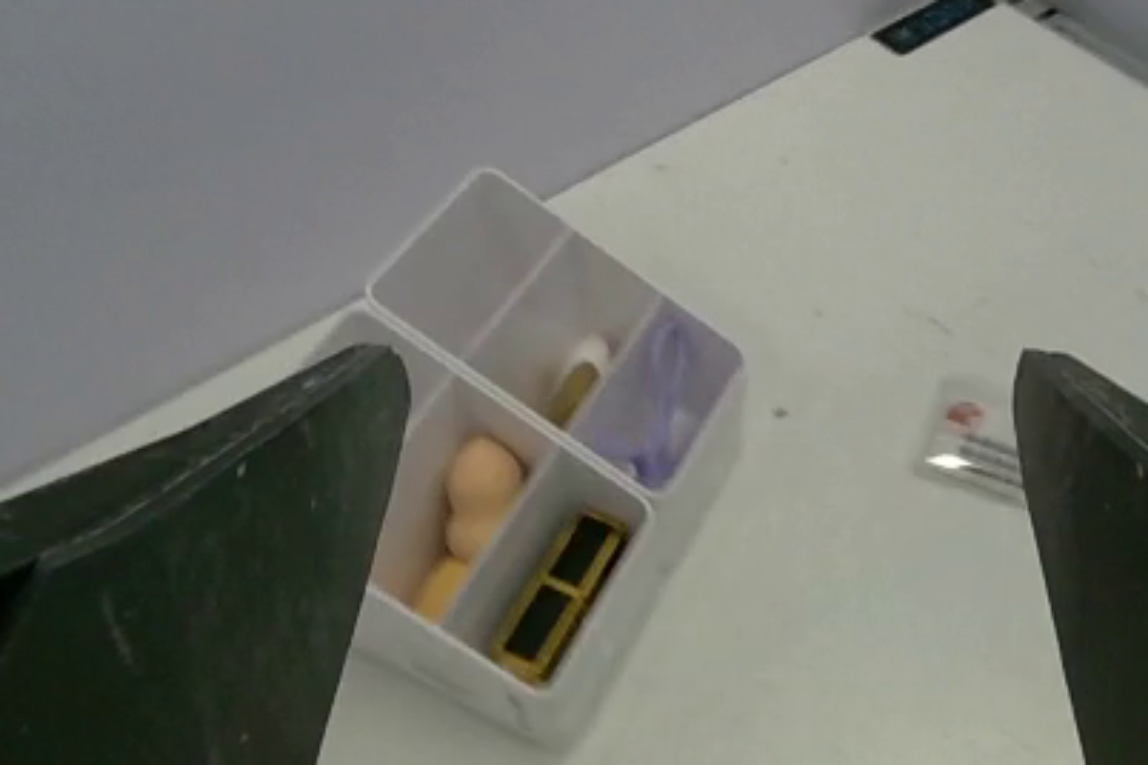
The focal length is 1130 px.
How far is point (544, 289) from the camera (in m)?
0.532
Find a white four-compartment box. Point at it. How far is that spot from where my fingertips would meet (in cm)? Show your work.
Where the fingertips would meet: at (703, 374), depth ≈ 14.9 cm
White four-compartment box: at (515, 252), depth ≈ 56.0 cm
Forward = object depth - fingertip depth = 56.0 - 14.9 = 41.1 cm
Right of the fingertips ≈ -10.8 cm
Down from the fingertips ≈ -1.4 cm
Distance = √(forward² + right² + down²) = √(41.1² + (-10.8)² + (-1.4)²) = 42.5 cm
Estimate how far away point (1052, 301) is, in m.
0.656
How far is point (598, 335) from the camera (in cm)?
57.5
